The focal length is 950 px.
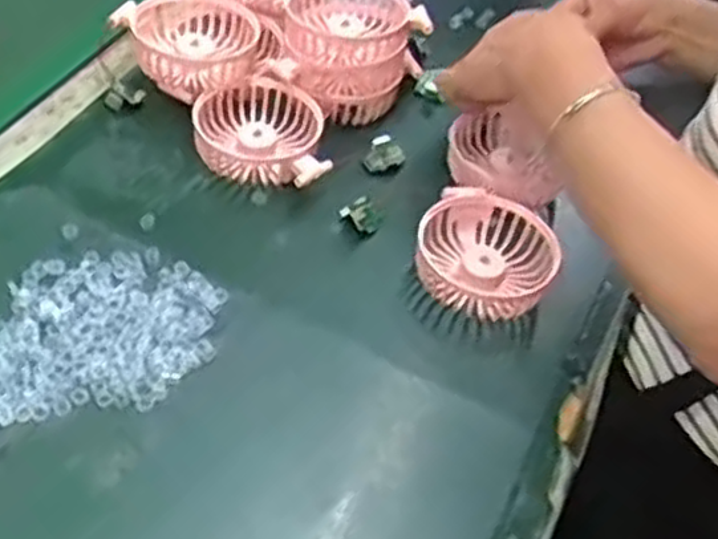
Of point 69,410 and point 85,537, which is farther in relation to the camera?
point 69,410

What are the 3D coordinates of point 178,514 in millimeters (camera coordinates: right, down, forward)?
(-93, 126, 482)

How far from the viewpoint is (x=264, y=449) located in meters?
0.517

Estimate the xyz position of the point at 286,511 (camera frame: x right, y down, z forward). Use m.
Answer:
(-0.038, 0.127, 0.495)

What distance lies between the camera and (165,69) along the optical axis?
649 mm

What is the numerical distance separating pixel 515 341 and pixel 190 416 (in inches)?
8.17

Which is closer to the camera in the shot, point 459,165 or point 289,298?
point 289,298

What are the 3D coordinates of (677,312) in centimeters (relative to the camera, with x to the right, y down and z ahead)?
(16.3, 2.2, 49.4)

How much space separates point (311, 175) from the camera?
63.9cm

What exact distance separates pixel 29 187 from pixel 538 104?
333mm

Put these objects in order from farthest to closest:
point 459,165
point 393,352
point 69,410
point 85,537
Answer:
1. point 459,165
2. point 393,352
3. point 69,410
4. point 85,537

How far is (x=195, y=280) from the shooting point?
0.584 m

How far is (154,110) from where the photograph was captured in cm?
69.1

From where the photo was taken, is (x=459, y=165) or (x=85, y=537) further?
(x=459, y=165)

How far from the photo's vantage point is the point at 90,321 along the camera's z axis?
1.816 ft

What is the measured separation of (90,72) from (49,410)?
289 millimetres

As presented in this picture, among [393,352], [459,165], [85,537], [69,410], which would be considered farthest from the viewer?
[459,165]

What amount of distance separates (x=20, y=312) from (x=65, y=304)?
1.02 inches

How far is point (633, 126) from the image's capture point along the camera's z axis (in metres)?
0.528

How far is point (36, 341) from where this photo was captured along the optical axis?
0.540m

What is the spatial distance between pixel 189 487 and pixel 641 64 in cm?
53.7

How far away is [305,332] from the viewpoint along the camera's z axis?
575 millimetres

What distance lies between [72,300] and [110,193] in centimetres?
10.2
